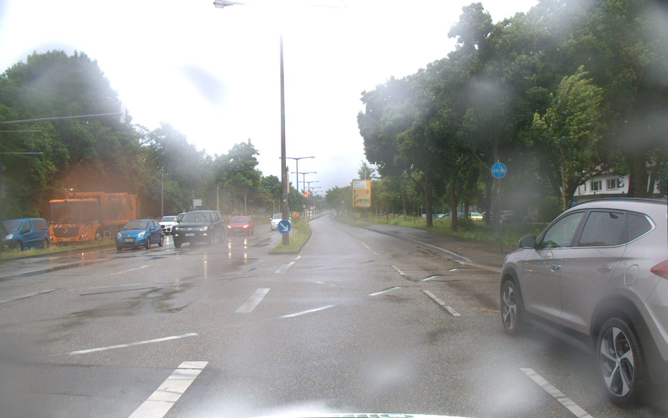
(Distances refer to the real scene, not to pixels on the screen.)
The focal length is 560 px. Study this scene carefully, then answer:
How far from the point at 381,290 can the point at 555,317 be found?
5652 millimetres

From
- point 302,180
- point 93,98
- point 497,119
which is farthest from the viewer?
point 93,98

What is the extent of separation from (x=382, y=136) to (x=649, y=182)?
678 inches

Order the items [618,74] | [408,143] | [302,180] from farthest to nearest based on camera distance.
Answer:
[408,143], [618,74], [302,180]

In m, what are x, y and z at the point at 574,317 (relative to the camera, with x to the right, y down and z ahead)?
(2.33, 1.06, 5.58)

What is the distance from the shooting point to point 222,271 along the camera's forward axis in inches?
910

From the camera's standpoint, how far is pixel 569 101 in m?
21.8

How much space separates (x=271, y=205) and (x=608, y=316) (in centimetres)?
1947

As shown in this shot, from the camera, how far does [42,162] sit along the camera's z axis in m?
56.3

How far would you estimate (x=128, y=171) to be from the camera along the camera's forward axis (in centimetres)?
7320

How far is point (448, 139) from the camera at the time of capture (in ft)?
99.7

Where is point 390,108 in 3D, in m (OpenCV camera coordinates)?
(3.83, -6.89, 41.83)

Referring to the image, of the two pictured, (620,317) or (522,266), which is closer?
(620,317)

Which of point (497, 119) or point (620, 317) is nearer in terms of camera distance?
point (620, 317)

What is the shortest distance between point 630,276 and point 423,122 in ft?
87.4

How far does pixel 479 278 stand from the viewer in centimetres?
1381

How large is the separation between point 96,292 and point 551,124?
17683 millimetres

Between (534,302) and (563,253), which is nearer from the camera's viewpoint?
(563,253)

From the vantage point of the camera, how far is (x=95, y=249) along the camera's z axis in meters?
31.2

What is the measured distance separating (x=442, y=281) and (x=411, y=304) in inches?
151

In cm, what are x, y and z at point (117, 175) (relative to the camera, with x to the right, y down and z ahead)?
(-2806, -369, 7100)

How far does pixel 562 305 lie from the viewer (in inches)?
225

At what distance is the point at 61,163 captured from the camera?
6288 centimetres
